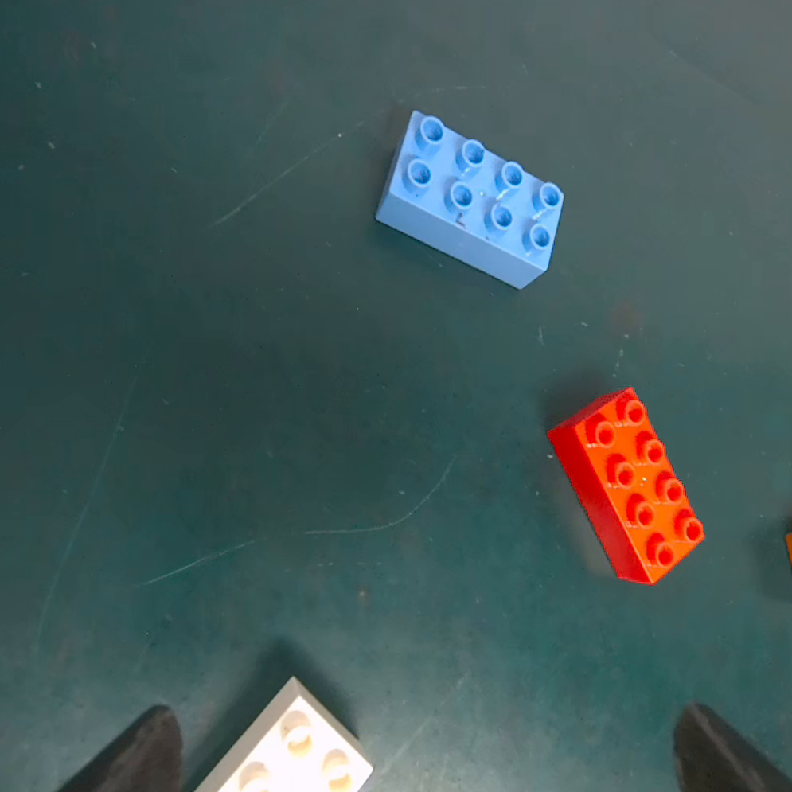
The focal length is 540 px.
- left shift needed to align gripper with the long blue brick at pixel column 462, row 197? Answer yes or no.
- No.
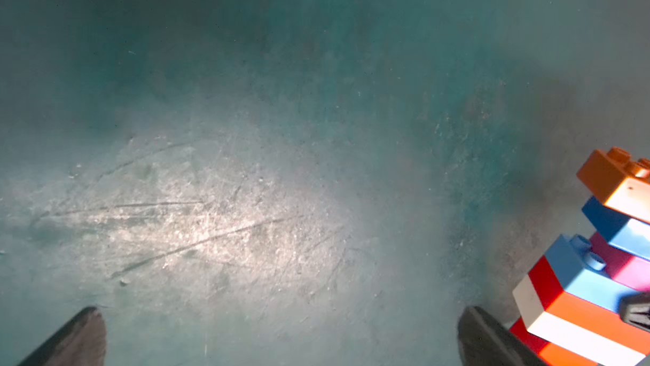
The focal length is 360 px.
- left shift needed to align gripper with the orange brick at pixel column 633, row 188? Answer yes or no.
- No.
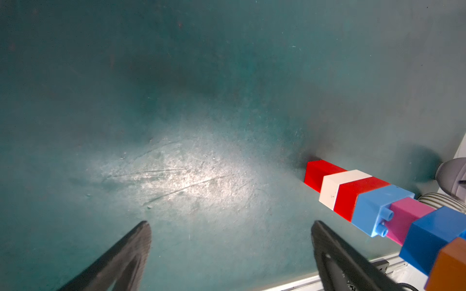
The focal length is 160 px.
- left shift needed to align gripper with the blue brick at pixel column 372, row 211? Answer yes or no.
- No.
